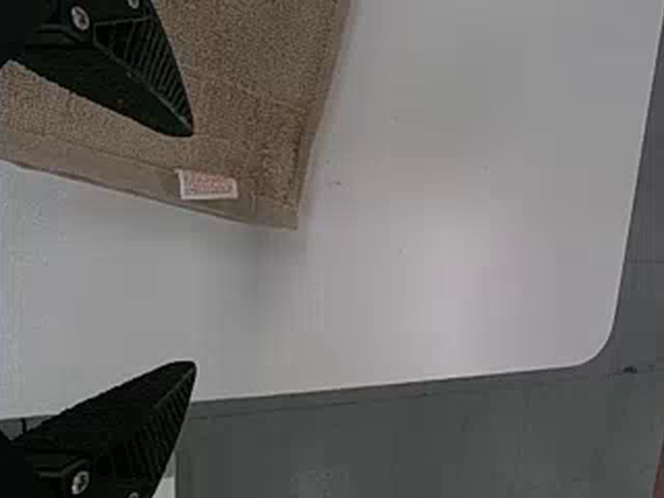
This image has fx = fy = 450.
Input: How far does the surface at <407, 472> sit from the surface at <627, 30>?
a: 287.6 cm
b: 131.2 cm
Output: b
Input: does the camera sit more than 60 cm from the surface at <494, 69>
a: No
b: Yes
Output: a
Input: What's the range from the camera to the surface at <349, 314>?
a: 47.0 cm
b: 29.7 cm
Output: b
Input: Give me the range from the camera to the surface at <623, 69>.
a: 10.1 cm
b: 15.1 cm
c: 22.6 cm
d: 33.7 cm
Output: d
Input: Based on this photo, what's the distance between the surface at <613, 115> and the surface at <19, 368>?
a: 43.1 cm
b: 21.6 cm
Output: a
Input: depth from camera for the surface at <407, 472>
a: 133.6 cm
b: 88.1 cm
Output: a
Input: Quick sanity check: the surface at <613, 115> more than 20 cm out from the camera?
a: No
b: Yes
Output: b
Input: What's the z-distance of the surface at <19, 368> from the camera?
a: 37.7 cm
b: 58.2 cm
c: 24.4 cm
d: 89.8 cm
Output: c
